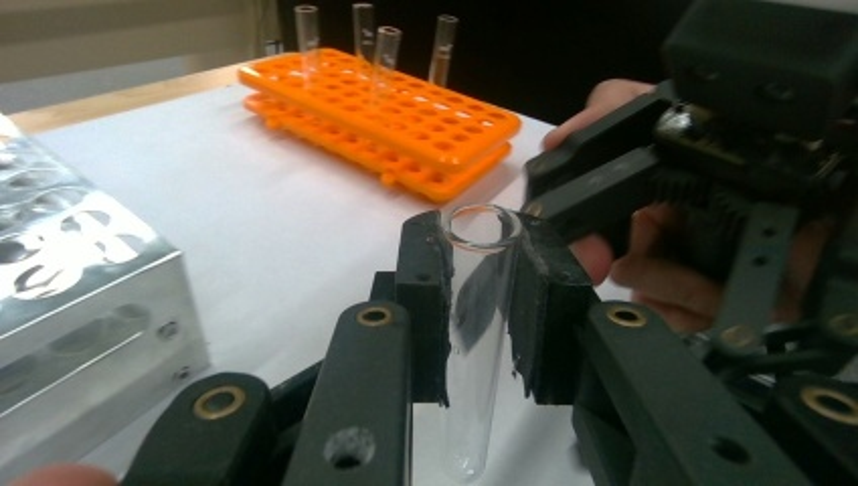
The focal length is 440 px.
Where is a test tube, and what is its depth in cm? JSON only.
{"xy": [480, 227], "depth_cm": 9.6}
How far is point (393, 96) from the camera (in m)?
0.40
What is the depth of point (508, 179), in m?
0.40
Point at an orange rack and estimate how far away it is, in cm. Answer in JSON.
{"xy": [409, 128], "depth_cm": 34.7}
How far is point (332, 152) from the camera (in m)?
0.40
